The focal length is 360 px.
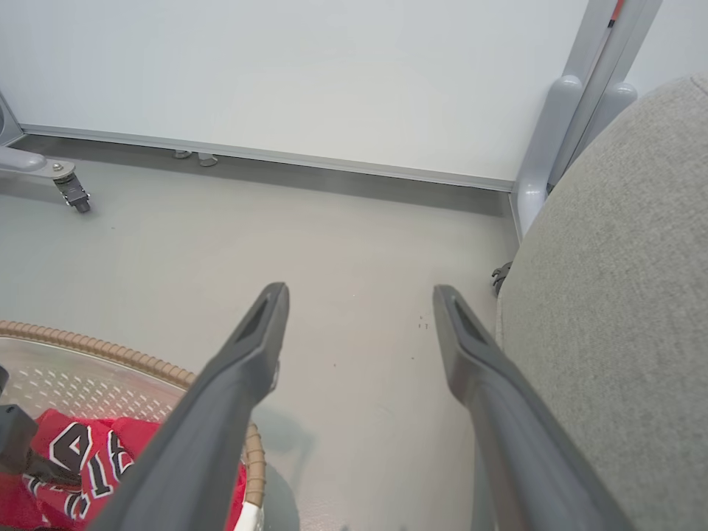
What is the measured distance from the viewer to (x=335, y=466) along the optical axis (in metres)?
0.338

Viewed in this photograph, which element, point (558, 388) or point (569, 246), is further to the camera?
point (569, 246)

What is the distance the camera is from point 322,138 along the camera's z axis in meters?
0.571

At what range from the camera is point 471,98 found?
1.603 ft

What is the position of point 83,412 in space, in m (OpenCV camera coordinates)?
(-0.235, 0.128, 0.303)

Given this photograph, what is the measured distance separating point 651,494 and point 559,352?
0.085m

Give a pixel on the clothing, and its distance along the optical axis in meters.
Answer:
(88,458), 0.250 meters

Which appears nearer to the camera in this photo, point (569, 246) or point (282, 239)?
point (569, 246)

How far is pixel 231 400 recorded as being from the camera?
0.238ft

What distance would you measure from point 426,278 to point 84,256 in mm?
510

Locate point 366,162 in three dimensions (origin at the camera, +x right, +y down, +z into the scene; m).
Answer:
(0.020, -0.166, 0.584)

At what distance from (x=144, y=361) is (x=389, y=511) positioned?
0.240 meters

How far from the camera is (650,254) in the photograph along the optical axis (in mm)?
149

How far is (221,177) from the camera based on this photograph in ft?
2.252

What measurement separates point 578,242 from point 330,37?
422mm

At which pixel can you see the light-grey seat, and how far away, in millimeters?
(672, 295), 131 millimeters

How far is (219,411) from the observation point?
0.069 metres

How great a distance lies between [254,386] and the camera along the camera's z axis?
8.4 cm

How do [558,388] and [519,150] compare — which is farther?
[519,150]
